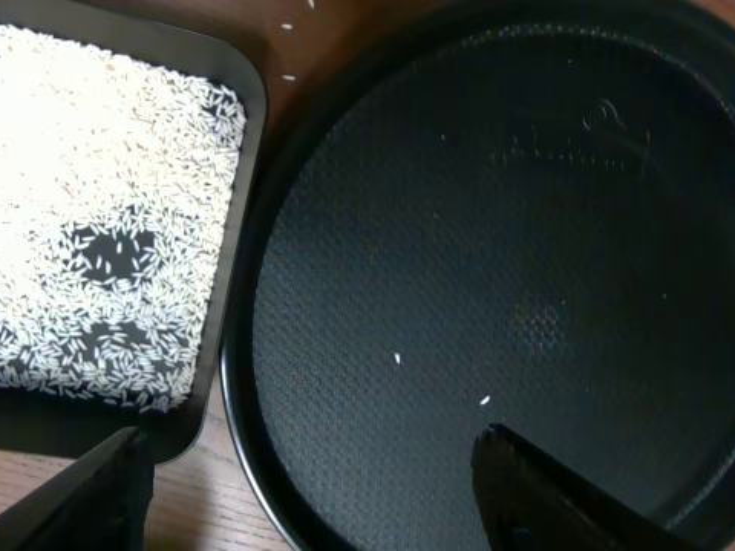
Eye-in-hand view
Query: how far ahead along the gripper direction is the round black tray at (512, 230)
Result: ~18.4 centimetres.
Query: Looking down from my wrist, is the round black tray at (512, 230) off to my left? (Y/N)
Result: N.
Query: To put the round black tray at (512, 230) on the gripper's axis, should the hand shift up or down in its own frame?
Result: Down.
